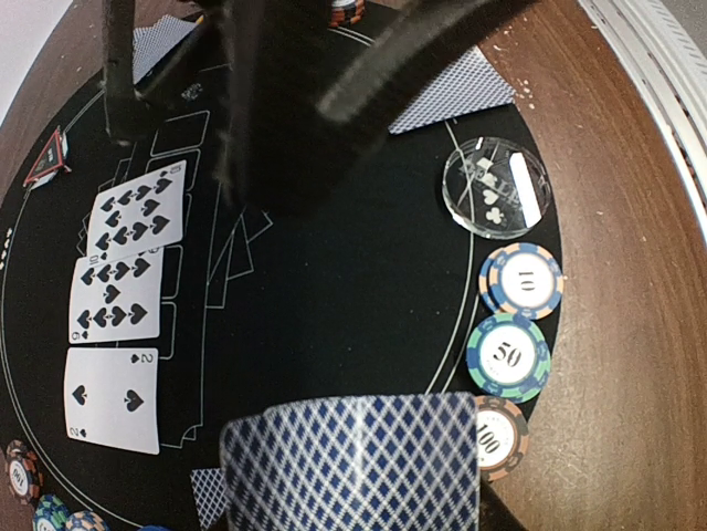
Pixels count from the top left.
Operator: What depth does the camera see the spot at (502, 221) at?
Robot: 0.184 metres
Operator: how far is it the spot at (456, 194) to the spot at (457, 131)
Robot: 0.048 metres
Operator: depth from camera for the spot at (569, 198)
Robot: 0.192 metres
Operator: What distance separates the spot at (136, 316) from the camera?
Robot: 0.197 metres
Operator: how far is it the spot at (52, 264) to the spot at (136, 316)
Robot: 0.111 metres
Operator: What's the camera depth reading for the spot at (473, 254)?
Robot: 0.186 metres
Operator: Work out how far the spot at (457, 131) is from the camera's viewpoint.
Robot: 0.208 metres
